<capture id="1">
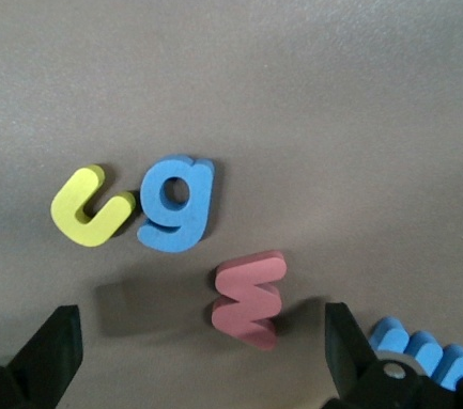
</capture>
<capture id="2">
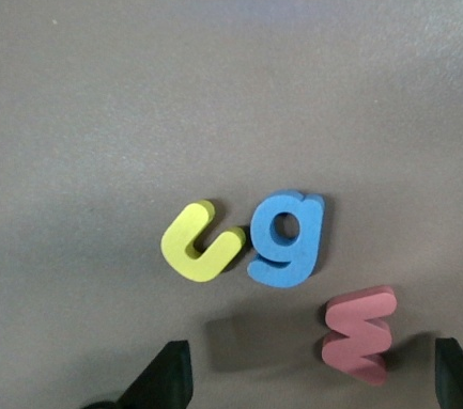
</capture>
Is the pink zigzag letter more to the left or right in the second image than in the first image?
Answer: right
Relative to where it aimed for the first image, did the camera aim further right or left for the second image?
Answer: left
